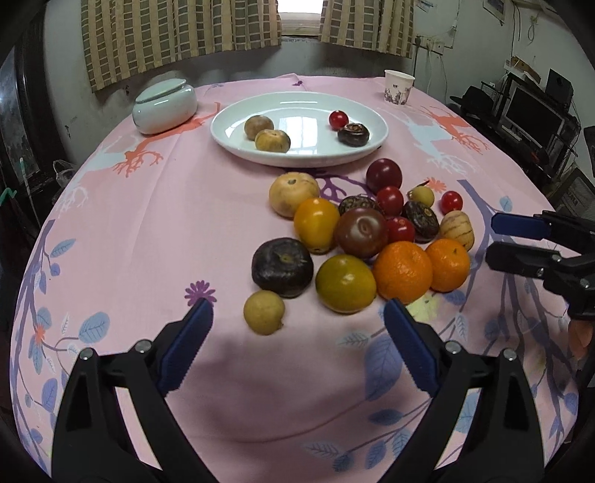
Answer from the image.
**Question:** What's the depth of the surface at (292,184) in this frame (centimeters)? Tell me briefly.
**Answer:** Roughly 20.0 cm from the viewpoint.

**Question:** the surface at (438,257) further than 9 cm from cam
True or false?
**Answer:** true

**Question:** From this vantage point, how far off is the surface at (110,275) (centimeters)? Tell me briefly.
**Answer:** Depth: 16.0 cm.

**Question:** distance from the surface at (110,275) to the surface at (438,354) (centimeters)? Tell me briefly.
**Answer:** Roughly 24.8 cm.

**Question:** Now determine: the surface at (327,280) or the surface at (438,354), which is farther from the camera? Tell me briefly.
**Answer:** I'd go with the surface at (327,280).

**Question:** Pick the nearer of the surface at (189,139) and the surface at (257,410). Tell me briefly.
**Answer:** The nearer one is the surface at (257,410).

